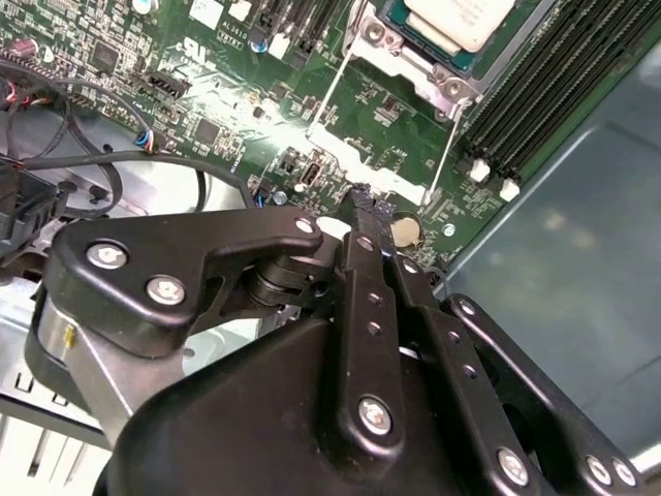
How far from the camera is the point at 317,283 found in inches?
4.52

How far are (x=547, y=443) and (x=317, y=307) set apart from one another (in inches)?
2.48

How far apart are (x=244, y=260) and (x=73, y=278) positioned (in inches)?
1.50

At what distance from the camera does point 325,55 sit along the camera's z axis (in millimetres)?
197

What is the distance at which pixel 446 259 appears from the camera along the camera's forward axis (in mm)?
256

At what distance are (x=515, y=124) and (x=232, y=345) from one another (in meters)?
0.178

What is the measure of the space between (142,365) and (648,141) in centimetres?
20.4

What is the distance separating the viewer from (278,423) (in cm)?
6.2

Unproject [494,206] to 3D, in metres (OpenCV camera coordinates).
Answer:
(0.095, -0.023, 0.235)

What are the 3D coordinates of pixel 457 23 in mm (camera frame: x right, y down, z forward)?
(57, -99, 180)

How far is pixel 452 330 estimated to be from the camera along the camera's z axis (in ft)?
0.319

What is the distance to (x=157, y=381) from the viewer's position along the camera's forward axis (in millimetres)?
68

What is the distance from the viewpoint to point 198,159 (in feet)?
0.726

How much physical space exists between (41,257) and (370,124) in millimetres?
182

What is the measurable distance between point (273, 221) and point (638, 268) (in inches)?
5.24

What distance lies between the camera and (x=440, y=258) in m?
0.255

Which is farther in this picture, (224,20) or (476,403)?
(224,20)

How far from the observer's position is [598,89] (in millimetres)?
199

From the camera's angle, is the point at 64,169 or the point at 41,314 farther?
the point at 64,169

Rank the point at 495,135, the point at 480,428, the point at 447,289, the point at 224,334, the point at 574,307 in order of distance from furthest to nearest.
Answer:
the point at 447,289
the point at 495,135
the point at 224,334
the point at 574,307
the point at 480,428

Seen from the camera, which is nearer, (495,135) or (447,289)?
(495,135)

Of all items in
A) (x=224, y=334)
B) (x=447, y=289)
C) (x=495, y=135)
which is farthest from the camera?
(x=447, y=289)

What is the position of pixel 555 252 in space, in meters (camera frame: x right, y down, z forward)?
(0.104, 0.003, 0.186)
